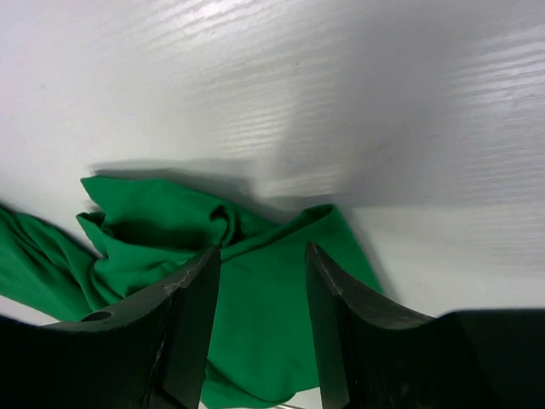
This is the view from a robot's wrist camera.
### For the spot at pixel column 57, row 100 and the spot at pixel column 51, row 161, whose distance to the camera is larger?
the spot at pixel column 51, row 161

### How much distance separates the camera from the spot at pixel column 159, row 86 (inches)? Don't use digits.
six inches

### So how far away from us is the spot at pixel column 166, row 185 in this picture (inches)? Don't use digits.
seven inches

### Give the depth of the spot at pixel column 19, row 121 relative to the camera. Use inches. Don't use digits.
eight inches

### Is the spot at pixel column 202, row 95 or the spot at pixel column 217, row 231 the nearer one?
the spot at pixel column 202, row 95

